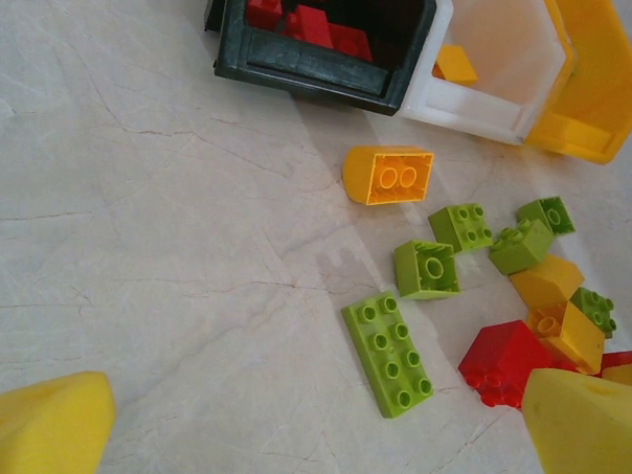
Which one is more in the foreground, the spot at (139, 207) or the spot at (471, 464)?

The spot at (139, 207).

For my depth test, please say which of the spot at (578, 186) and the spot at (494, 79) is the farther object.

The spot at (578, 186).

If you measured straight from the spot at (517, 100) to the spot at (427, 229) with a ruler, what would you get?

124 millimetres.

How far is the spot at (494, 79) away from the spot at (139, 207)?

288 millimetres.

